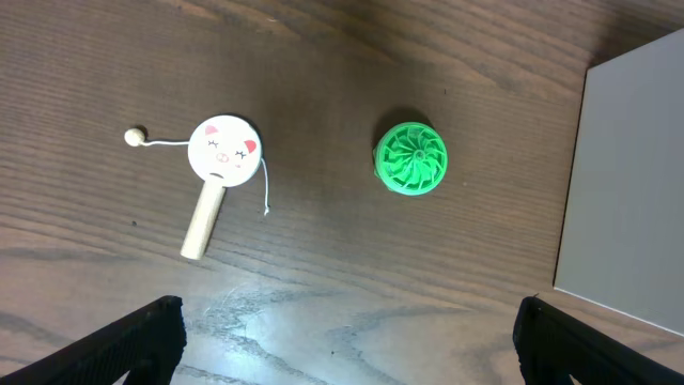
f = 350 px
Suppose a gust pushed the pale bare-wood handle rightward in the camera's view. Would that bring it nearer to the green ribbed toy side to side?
Yes.

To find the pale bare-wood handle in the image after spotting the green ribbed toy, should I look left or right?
Left.

